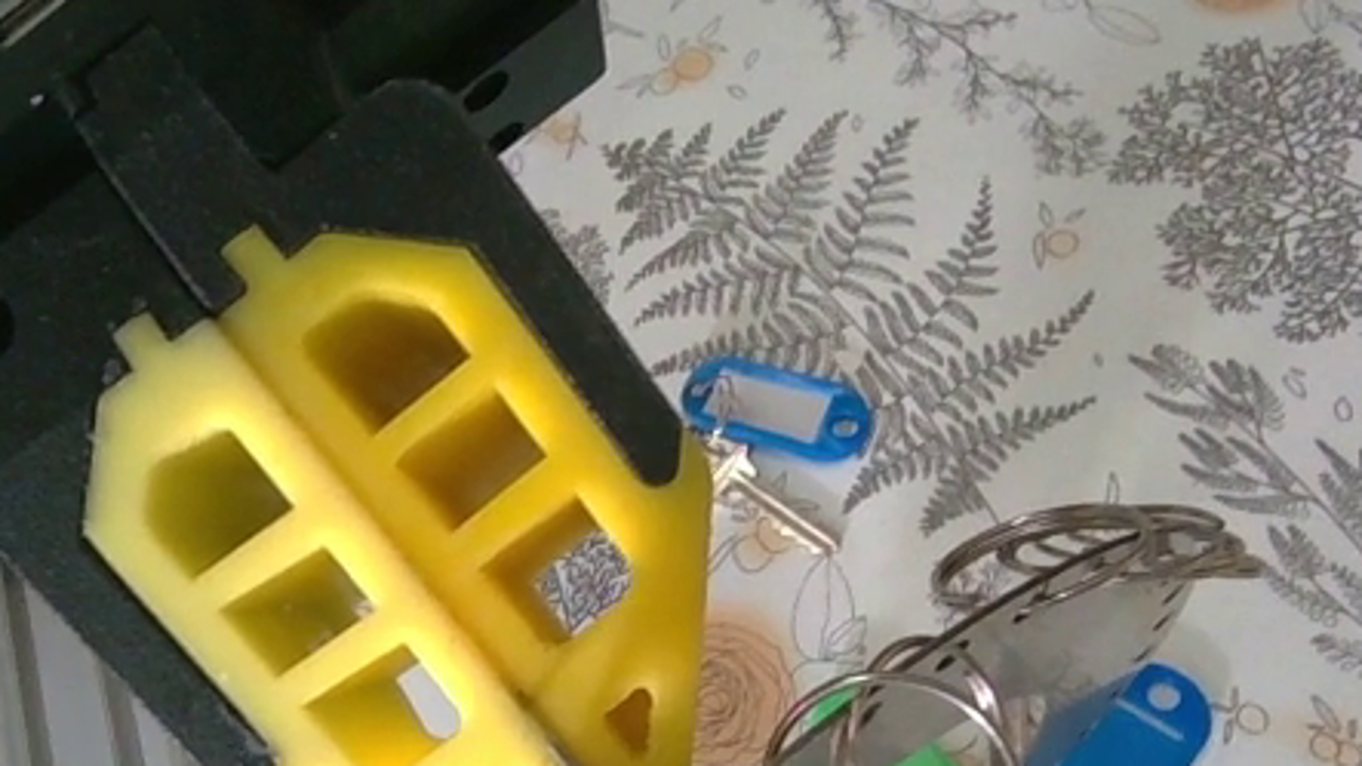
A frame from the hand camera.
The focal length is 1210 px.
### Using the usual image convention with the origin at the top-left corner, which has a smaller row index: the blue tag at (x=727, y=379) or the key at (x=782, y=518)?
The blue tag

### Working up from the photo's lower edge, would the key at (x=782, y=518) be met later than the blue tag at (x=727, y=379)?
No

